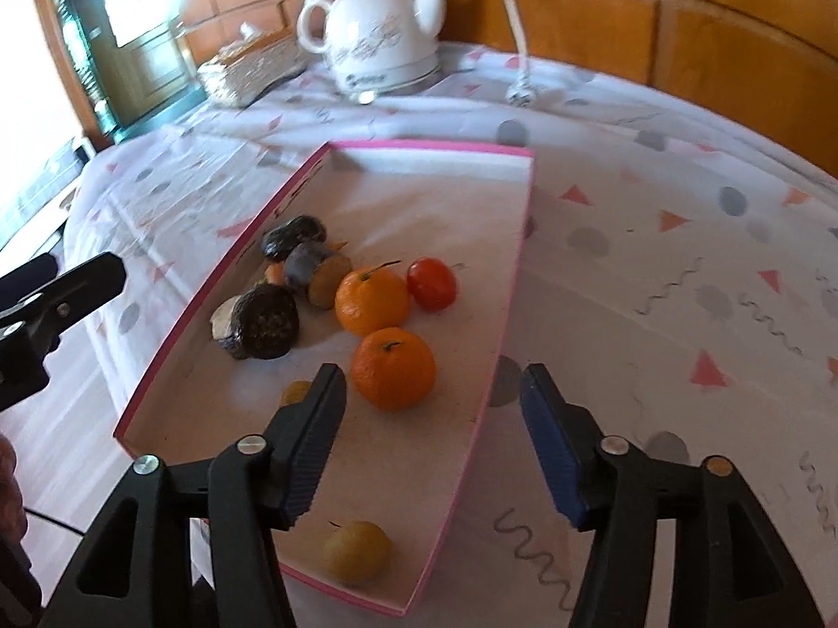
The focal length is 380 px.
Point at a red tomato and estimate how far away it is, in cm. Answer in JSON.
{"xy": [431, 282], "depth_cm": 20.6}
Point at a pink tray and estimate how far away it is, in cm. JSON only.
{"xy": [452, 202], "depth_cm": 28.6}
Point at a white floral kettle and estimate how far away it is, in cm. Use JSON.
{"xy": [377, 46], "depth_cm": 40.5}
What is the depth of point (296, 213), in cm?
29.9
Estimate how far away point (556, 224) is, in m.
0.266
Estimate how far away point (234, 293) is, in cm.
24.4
